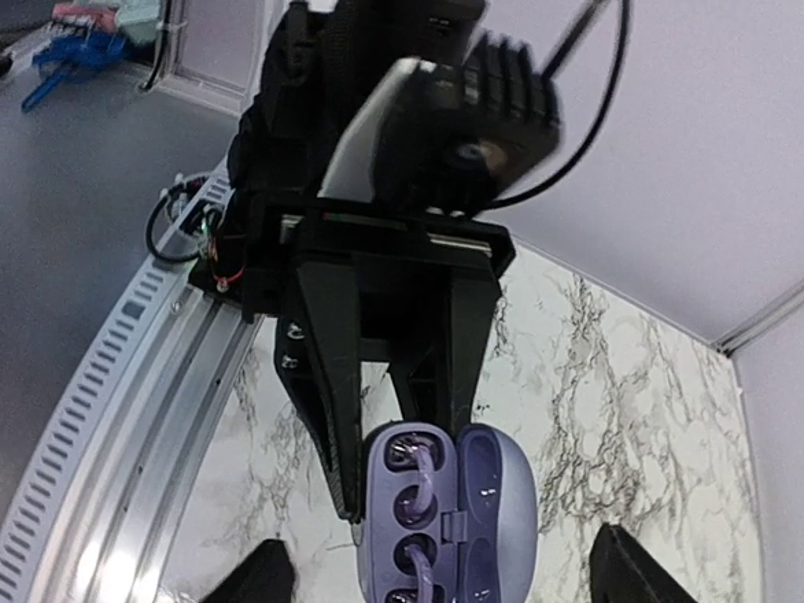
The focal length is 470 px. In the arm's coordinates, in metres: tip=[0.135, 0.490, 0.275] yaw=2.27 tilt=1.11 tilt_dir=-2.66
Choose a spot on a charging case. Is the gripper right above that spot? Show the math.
Charging case: at (476, 531)
Where the gripper would land: (383, 576)
Gap right in the image ≈ 0.022 m
Gap up in the image ≈ 0.013 m
Image right, in the arm's axes = (cos(yaw), sin(yaw)) = (cos(2.27), sin(2.27)) = (-0.644, 0.765)
Image up, in the arm's axes = (-sin(yaw), cos(yaw)) = (-0.765, -0.644)
Move = gap right × image right + gap up × image up = 0.022 × (-0.644, 0.765) + 0.013 × (-0.765, -0.644) = (-0.024, 0.008) m
New position = tip + move = (0.135, 0.490) + (-0.024, 0.008) = (0.111, 0.498) m
Length of the move = √((-0.024)² + 0.008²) = 0.025 m
Lined up (within 0.02 m)? 0.025 ≥ 0.02, so no
